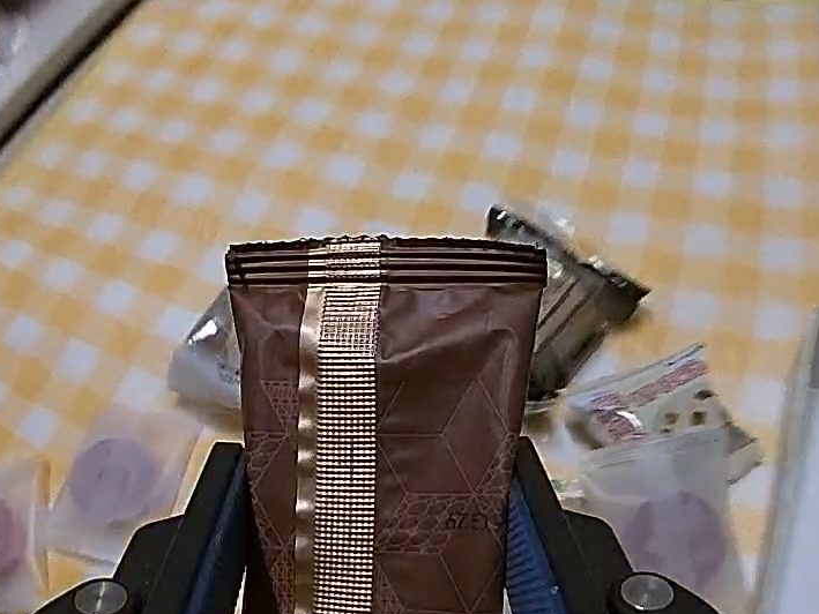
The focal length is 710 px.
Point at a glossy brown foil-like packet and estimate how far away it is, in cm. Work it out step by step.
Location: (384, 356)
Endpoints: (248, 479), (508, 484)
Span in the image = sqrt((508 - 248)^2 + (484 - 479)^2) = 260 px
Actual span: about 3.9 cm
Distance from the camera = focal length * actual span / span in the image = 710 * 3.9 / 260 = 10.7 cm
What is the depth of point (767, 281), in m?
0.29
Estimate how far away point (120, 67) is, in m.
0.47
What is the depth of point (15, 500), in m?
0.29
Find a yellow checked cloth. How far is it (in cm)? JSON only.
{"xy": [775, 157], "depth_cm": 32.7}
